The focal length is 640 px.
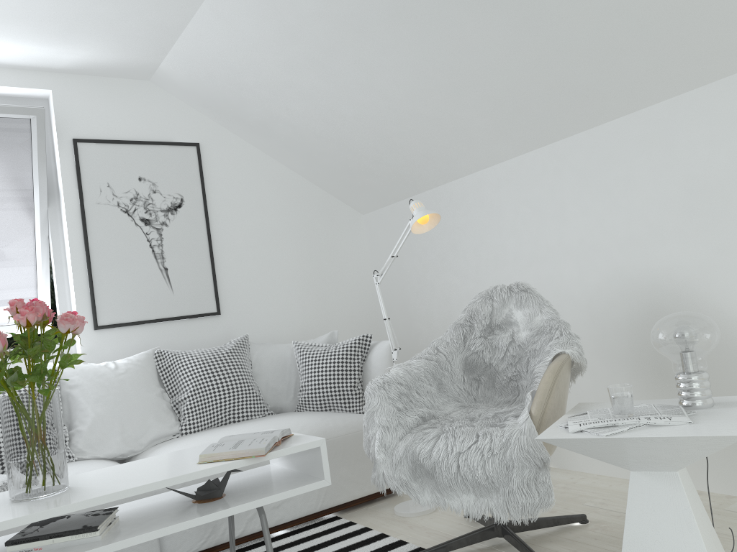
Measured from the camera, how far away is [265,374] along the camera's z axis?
3475 mm

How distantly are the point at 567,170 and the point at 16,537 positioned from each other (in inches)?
104

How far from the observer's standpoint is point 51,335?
79.2 inches

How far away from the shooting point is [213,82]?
362cm

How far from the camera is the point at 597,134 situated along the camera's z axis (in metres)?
2.92

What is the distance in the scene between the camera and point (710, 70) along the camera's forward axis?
243cm

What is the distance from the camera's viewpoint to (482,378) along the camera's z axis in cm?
265

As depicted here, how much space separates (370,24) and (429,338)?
2.00m

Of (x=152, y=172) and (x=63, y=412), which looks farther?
(x=152, y=172)

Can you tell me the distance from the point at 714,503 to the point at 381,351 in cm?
159

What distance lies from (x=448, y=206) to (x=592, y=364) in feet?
4.20

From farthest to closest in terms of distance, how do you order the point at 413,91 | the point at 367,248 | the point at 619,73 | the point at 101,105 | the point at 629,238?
1. the point at 367,248
2. the point at 101,105
3. the point at 413,91
4. the point at 629,238
5. the point at 619,73

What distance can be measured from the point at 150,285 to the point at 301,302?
3.23 ft

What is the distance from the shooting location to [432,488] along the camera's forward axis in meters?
2.16

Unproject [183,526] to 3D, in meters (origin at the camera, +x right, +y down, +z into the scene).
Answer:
(-0.55, 0.75, 1.91)

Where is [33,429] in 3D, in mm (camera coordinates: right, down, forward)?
(-983, 451, 1872)

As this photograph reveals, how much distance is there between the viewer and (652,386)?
2.80 metres

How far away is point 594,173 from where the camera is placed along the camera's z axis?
2.95 meters

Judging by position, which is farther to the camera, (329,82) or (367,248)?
(367,248)

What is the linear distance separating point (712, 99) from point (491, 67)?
89 centimetres

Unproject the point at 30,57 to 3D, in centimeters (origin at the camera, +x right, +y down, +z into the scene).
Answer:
(-177, -114, 334)

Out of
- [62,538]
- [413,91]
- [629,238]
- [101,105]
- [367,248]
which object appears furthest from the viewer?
[367,248]

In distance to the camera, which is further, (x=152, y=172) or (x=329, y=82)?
(x=152, y=172)
